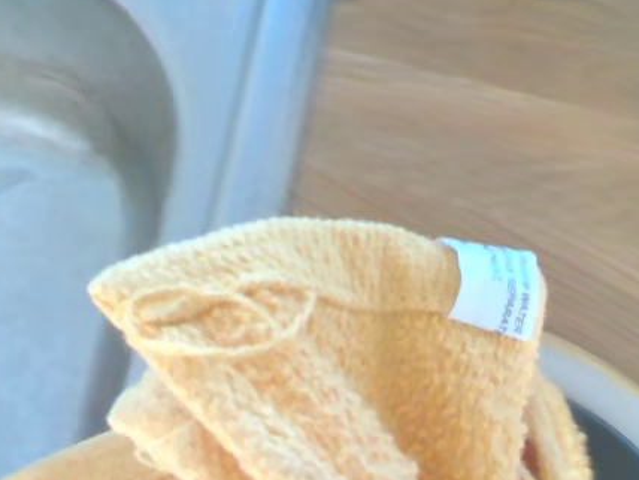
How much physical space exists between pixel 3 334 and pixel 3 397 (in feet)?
0.08

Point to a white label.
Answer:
(493, 289)

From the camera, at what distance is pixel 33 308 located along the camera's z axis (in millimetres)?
346

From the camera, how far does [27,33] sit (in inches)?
13.74

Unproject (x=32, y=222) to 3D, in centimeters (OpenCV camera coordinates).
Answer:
(-11.3, -0.7, 35.0)

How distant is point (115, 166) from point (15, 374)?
0.09 m

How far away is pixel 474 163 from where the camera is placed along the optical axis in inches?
14.48

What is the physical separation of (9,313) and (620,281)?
0.797 feet

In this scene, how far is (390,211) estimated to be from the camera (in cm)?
36.2

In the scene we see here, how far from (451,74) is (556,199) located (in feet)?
0.22

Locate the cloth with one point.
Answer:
[359, 401]

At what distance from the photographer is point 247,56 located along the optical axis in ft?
1.16

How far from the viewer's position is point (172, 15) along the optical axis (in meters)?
0.35

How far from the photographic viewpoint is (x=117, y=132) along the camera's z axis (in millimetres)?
356

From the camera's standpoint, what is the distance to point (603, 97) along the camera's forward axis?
37.7 centimetres

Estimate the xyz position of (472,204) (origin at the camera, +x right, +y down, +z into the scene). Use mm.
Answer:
(62, -15, 366)
